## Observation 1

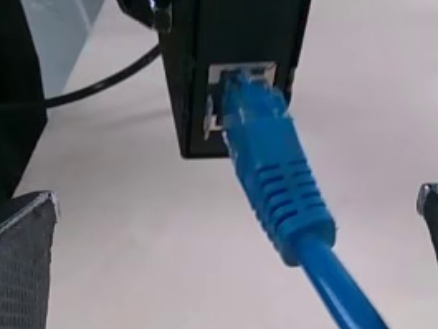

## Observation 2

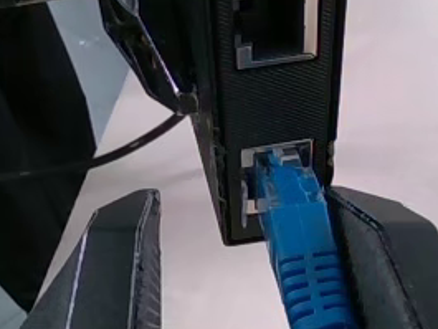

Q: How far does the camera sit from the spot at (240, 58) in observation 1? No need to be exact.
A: 0.12 m.
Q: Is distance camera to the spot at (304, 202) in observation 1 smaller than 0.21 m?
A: Yes.
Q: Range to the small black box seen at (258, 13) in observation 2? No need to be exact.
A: 0.10 m.
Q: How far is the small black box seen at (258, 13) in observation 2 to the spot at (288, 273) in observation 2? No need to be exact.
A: 0.04 m.
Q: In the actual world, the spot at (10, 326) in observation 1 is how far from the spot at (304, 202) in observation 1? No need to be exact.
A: 0.04 m.
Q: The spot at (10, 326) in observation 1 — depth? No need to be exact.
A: 0.08 m.
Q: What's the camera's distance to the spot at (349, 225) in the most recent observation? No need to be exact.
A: 0.09 m.
